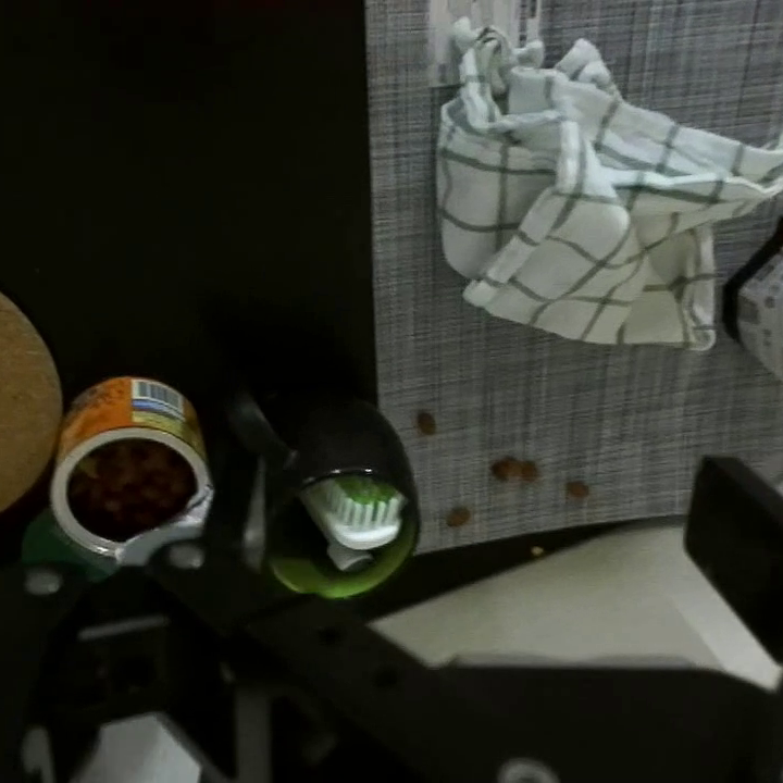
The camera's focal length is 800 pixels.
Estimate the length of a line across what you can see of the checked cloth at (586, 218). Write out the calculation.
Actual size ≈ 12.7 cm
Opposite edges: (546, 330), (628, 103)
Size in the image = √((628 - 546)² + (330 - 103)²) = 241 px
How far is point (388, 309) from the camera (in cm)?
48.5
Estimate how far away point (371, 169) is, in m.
0.441
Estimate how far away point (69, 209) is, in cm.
41.8
